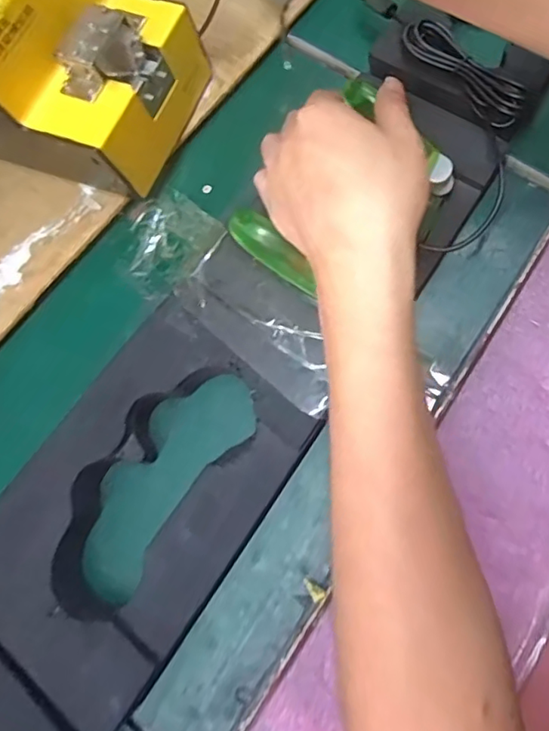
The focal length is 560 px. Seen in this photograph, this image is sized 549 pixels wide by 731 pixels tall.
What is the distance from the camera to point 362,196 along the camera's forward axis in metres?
0.263

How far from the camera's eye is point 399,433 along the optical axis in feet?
0.856

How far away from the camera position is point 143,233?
1.386 ft

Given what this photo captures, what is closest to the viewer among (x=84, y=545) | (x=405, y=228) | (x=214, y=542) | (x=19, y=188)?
(x=405, y=228)

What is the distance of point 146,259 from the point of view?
418mm

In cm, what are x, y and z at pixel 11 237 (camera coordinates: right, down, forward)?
(-19.1, -10.1, 43.0)

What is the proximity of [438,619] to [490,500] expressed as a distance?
0.200 metres

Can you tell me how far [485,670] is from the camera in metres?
0.269

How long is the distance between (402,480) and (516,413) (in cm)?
22.0

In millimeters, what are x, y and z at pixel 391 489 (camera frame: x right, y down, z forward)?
(53, 47, 264)

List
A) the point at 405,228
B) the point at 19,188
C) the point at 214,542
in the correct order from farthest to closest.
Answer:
the point at 19,188
the point at 214,542
the point at 405,228

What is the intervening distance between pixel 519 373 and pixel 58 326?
345 millimetres

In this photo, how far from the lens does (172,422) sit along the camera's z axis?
40.1 centimetres

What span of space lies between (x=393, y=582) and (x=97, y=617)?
17.1cm

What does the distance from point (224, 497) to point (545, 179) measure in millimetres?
300

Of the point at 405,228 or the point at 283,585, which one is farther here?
the point at 283,585

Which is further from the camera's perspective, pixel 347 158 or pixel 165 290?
pixel 165 290

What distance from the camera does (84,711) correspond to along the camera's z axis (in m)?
0.348

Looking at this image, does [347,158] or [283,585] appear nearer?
[347,158]

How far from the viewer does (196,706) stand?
0.370 metres

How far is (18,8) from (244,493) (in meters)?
0.306

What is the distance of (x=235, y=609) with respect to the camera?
37.2cm

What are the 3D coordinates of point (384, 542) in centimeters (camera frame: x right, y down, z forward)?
(4.9, 6.7, 26.3)
